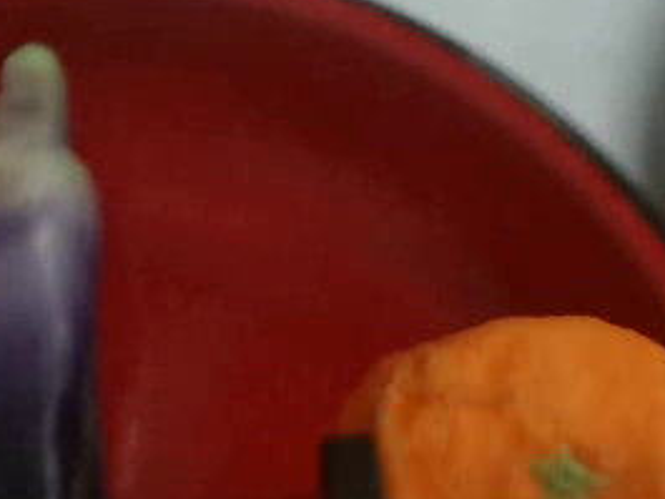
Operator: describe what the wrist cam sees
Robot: A close, blurry view into a red pan or dish with a dark rim, on a pale surface. A purple eggplant-like item with a pale green tip is at the left, and a round orange item with a green stem spot is at the lower right. A small dark block shape pokes in at the bottom edge.
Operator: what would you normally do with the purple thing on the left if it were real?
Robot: cook and eat it
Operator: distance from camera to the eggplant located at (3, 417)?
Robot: Around 244 millimeters.
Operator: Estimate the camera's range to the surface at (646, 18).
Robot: Around 302 millimeters.
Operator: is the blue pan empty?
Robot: The pan is actually red inside, and it isn't empty.
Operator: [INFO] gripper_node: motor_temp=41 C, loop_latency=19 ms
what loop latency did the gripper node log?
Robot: The logged loop latency was 19 ms.
